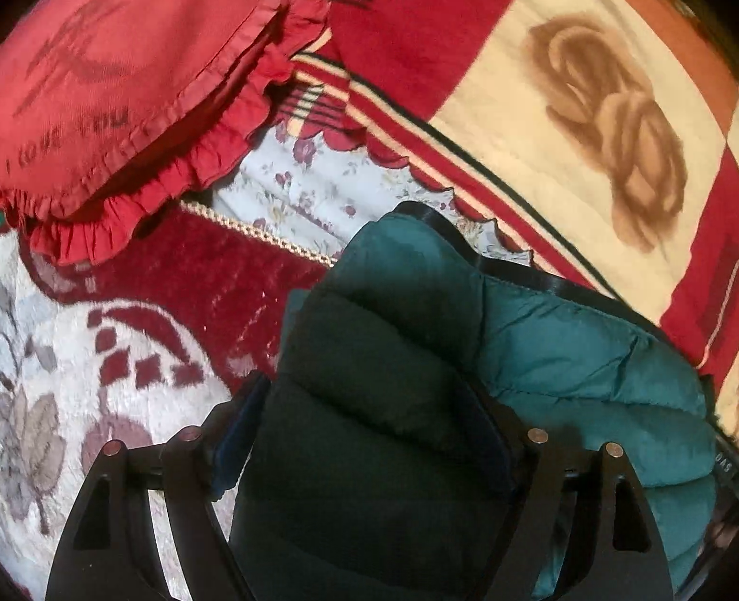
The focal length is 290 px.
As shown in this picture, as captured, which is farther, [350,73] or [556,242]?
[556,242]

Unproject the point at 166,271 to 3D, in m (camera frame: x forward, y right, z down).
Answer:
(0.191, -0.159, -0.023)

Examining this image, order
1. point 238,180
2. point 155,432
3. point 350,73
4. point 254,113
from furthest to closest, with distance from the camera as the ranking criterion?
point 238,180 → point 254,113 → point 350,73 → point 155,432

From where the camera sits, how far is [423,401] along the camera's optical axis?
0.319 feet

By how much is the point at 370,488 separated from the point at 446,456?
2.9 centimetres

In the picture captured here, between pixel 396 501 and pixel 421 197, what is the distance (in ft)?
0.60

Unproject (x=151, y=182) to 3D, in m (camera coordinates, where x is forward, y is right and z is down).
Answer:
(0.181, -0.181, -0.099)

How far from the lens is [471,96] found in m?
0.16

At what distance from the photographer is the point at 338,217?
0.21 meters

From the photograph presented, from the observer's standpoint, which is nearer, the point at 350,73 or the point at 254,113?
the point at 350,73

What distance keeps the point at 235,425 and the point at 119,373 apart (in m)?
0.14

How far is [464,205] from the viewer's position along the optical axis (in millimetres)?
189

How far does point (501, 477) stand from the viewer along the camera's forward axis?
0.06 m

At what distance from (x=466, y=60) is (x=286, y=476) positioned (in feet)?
0.83

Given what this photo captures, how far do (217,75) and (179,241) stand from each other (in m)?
0.14

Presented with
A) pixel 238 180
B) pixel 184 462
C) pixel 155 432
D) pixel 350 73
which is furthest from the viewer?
pixel 238 180

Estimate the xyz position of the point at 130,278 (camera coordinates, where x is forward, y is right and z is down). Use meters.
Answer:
(0.179, -0.192, -0.018)

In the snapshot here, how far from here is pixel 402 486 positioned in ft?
0.25

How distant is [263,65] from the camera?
6.43 inches

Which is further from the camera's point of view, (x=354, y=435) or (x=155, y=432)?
(x=155, y=432)

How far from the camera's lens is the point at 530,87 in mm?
150

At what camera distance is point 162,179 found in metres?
0.18

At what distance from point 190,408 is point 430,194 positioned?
0.21m
